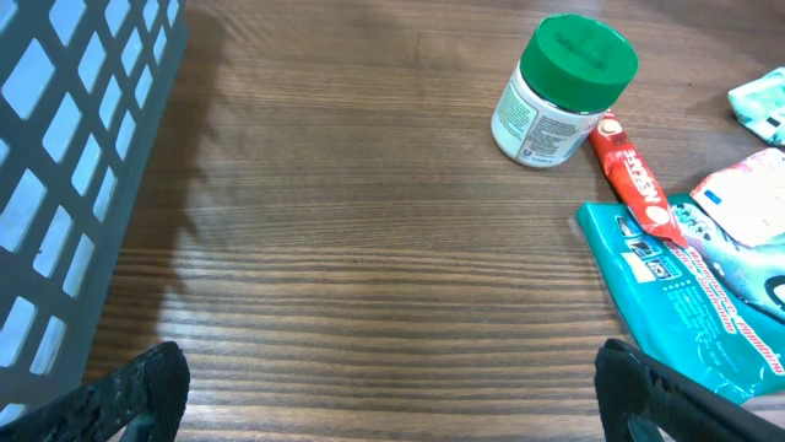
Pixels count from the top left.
For alignment with the red sachet at (626, 167), what lateral step should the arm take? Roughly is fine. Right: 170 mm
Which side of the fingers is the small packet at (740, 195) on, and how far over? Roughly is fine. Right: 237 mm
What's the approach distance from the fingertips to the red sachet at (626, 167)? Roughly is fine. 208 mm
